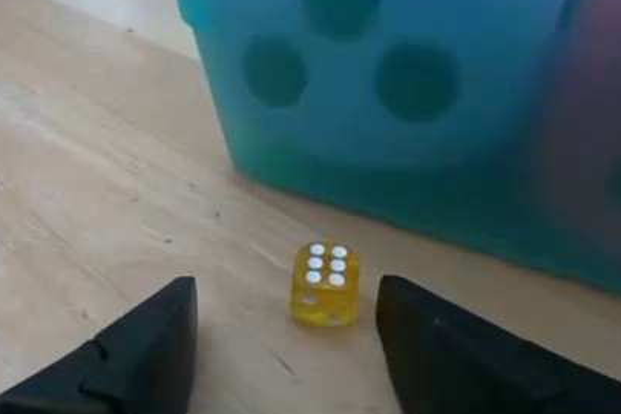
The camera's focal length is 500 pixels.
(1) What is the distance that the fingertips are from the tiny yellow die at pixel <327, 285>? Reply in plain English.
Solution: Straight-line range from the fingertips to the tiny yellow die at pixel <327, 285>: 1.2 centimeters.
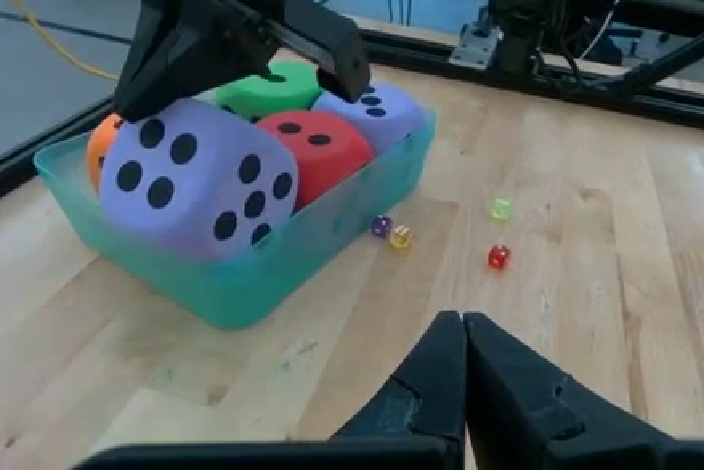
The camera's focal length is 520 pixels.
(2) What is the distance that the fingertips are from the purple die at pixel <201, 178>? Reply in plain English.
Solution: Straight-line range from the fingertips to the purple die at pixel <201, 178>: 21.8 centimeters.
